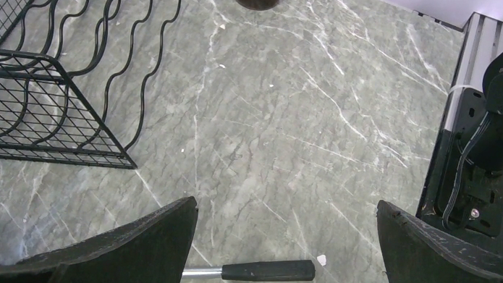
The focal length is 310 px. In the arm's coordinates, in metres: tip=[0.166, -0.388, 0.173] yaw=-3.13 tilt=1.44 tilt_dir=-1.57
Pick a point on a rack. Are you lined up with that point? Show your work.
Rack: at (51, 128)
Where the gripper would land if lowered vertically: (270, 276)
Gap right in the image ≈ -0.236 m
Gap up in the image ≈ 0.139 m
Image right, in the arm's axes = (cos(yaw), sin(yaw)) = (cos(-3.13), sin(-3.13)) = (-1.000, -0.012)
Image up, in the arm's axes = (-sin(yaw), cos(yaw)) = (0.012, -1.000)
Move = gap right × image right + gap up × image up = -0.236 × (-1.000, -0.012) + 0.139 × (0.012, -1.000) = (0.238, -0.136) m
Target = tip + move = (0.166, -0.388) + (0.238, -0.136) = (0.404, -0.524) m
Length of the move = √(0.238² + (-0.136)²) = 0.274 m
Lined up (within 0.02 m)? 0.274 ≥ 0.02, so no
